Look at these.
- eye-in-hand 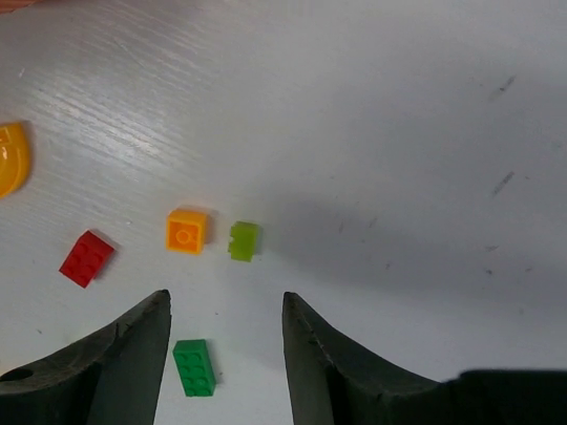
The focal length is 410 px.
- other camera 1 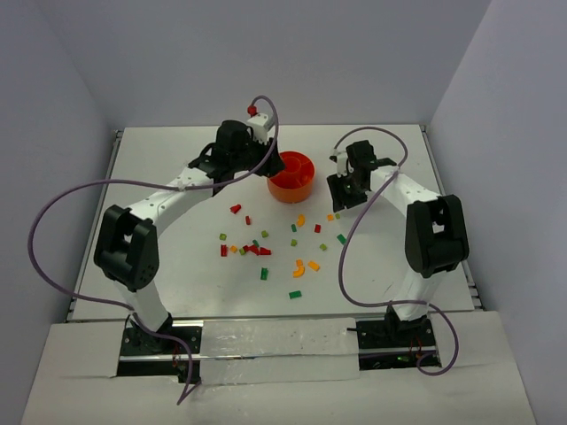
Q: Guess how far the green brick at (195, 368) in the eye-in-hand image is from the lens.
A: Roughly 216 millimeters from the viewpoint.
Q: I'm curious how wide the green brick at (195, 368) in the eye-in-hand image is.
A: It measures about 18 millimeters.
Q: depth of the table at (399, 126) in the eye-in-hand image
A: It's roughly 159 millimeters from the lens.
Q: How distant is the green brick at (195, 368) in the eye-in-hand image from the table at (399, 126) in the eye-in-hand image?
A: Around 150 millimeters.
